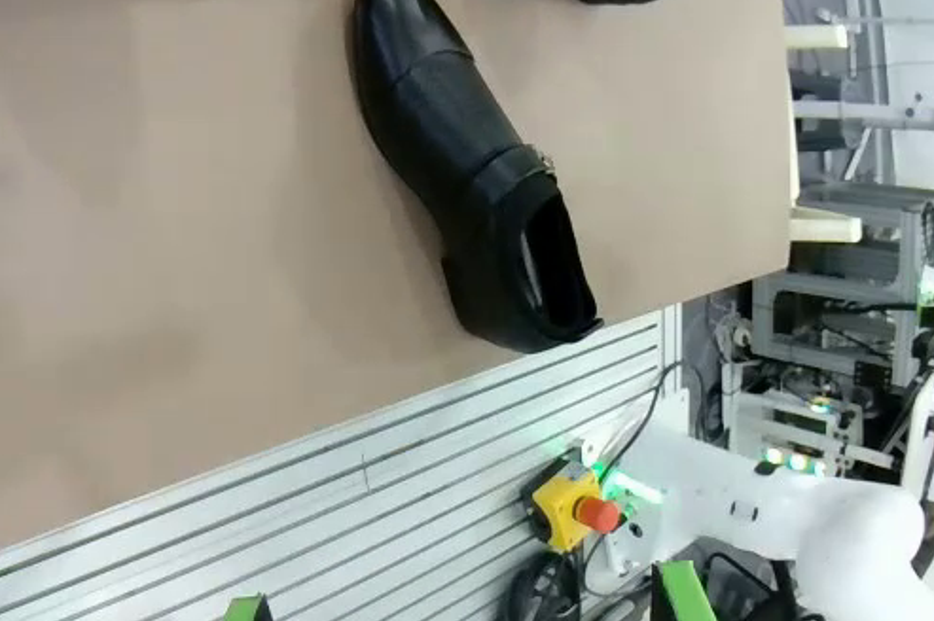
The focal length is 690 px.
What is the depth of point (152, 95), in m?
0.334
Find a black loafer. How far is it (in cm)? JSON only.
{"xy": [436, 120], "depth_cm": 39.8}
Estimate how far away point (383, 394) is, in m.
0.476
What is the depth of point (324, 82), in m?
0.402
